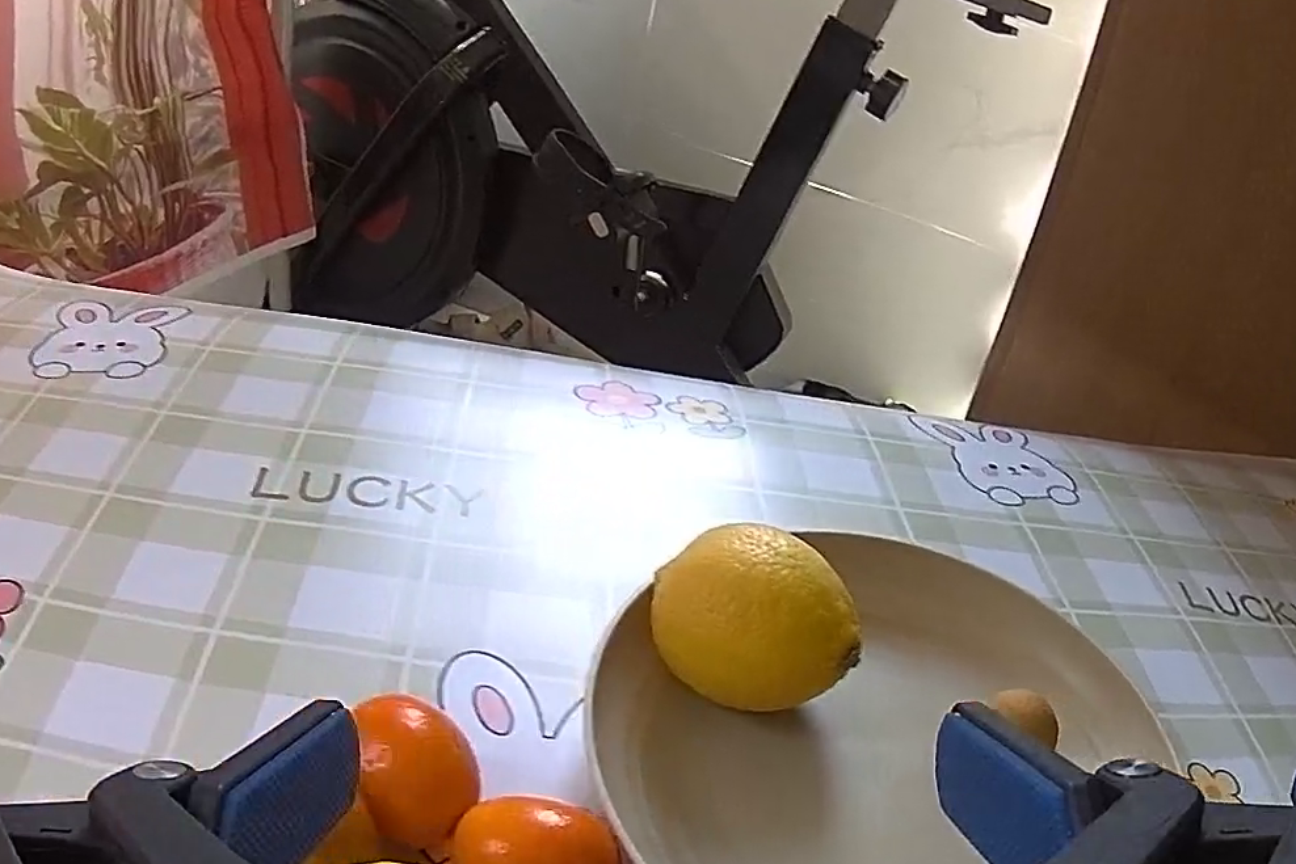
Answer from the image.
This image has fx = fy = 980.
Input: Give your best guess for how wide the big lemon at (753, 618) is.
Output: Approximately 5.5 centimetres
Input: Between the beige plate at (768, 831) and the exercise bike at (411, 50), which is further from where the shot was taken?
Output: The exercise bike
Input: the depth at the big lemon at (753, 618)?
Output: Approximately 27.6 centimetres
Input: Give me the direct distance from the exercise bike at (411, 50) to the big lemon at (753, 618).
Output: Approximately 101.8 centimetres
